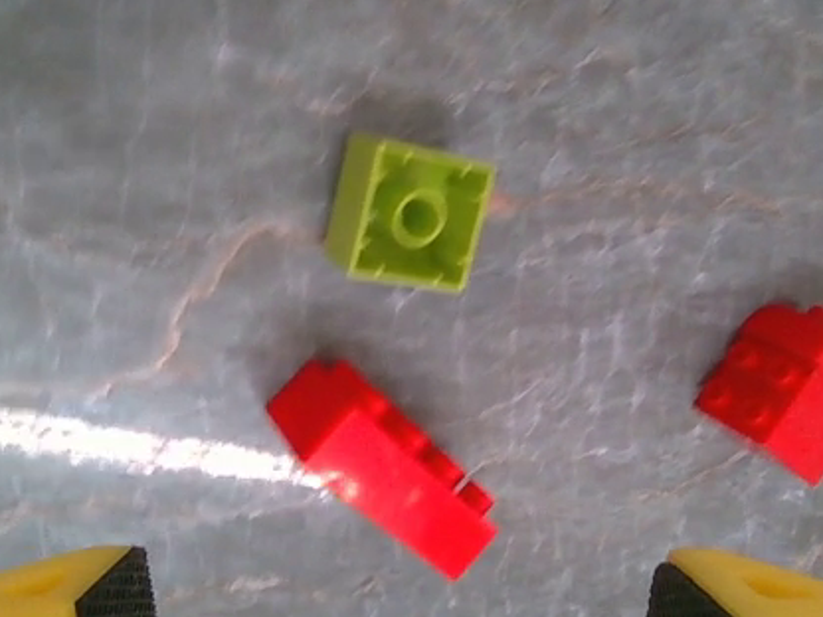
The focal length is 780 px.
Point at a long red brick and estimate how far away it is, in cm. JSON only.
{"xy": [376, 467], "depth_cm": 19.0}
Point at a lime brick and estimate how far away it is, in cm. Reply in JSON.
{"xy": [410, 210], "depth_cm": 19.1}
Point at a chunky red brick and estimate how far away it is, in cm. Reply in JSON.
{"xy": [796, 388], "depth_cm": 25.0}
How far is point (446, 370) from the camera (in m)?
0.228
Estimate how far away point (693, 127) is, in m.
0.240
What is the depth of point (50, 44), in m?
0.163
